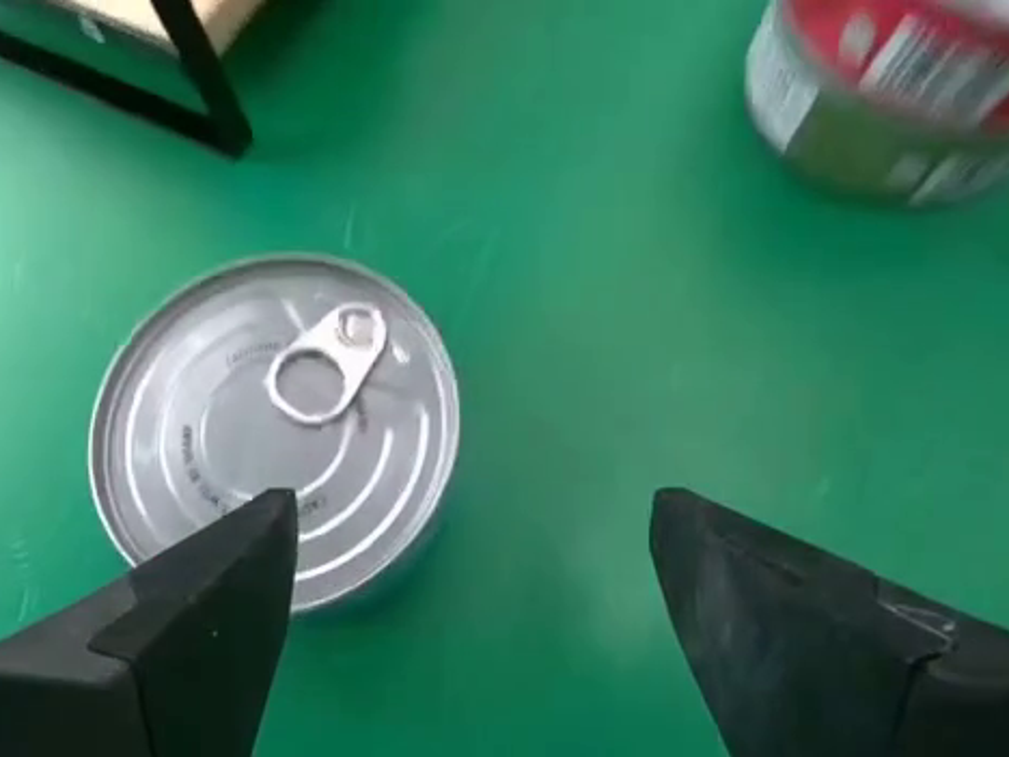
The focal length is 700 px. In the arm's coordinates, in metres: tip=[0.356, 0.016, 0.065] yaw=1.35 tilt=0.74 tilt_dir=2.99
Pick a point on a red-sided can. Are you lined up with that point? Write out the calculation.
Red-sided can: pixel (971, 72)
Spot straight below the gripper: (474, 577)
Offset right in the picture: about 0.113 m
Offset up in the picture: about 0.099 m
Picture right, in the arm's axes = (cos(yaw), sin(yaw)) = (cos(1.35), sin(1.35)) = (0.219, 0.976)
Picture up, in the arm's axes = (-sin(yaw), cos(yaw)) = (-0.976, 0.219)
Move = offset right * picture right + offset up * picture up = 0.113 * (0.219, 0.976) + 0.099 * (-0.976, 0.219) = (-0.072, 0.132) m
Target = tip + move = (0.356, 0.016) + (-0.072, 0.132) = (0.284, 0.148) m
Distance to move = sqrt((-0.072)^2 + 0.132^2) = 0.150 m
Lined up (within 0.02 m)? 0.150 >= 0.02, so no
